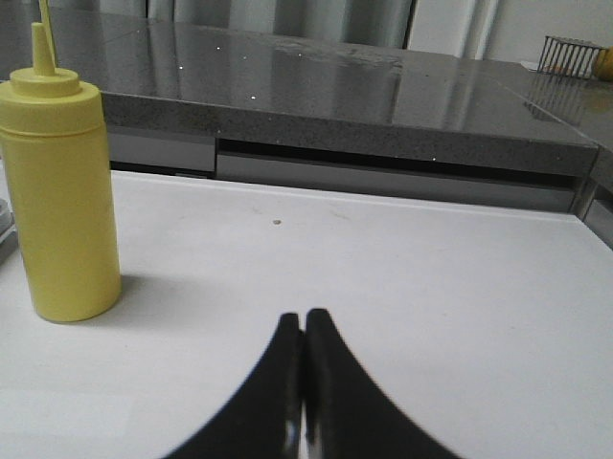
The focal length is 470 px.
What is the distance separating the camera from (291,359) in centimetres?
8.9

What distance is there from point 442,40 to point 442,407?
0.96 m

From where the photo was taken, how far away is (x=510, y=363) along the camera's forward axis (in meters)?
0.36

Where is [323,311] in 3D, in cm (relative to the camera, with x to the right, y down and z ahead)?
(0.5, 2.2, 11.2)

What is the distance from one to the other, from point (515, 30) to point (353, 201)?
29.88 inches

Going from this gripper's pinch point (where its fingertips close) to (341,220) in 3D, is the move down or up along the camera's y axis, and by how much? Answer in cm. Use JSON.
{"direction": "up", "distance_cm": 3.0}

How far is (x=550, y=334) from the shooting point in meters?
0.39

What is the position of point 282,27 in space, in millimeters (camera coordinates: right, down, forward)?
(-50, -443, 1095)

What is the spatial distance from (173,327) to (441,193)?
1.266 feet

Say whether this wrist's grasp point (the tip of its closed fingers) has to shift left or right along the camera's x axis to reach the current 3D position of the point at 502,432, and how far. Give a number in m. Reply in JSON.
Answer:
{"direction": "right", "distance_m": 0.122}

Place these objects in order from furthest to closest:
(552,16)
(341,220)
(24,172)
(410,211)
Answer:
1. (552,16)
2. (410,211)
3. (341,220)
4. (24,172)

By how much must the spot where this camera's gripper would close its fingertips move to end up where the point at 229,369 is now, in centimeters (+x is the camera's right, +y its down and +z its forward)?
(-5.3, 7.1, 20.5)

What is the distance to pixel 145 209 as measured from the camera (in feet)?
1.65

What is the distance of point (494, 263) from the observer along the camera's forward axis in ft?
1.58

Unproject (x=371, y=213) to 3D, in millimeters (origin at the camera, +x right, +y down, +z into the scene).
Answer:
(79, -6, 551)

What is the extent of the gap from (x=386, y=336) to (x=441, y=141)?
0.28 meters

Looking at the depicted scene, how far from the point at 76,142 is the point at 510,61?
1066mm

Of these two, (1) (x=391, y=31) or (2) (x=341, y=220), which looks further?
(1) (x=391, y=31)

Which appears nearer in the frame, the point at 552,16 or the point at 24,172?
the point at 24,172

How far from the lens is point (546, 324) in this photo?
1.320 feet

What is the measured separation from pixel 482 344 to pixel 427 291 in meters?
0.07

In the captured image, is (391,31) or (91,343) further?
(391,31)

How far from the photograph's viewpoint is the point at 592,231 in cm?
57.1

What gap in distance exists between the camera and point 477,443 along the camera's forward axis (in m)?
0.29

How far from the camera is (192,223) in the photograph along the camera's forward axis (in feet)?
1.60

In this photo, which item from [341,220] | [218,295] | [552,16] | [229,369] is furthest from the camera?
[552,16]

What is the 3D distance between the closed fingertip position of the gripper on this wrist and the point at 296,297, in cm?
28.5
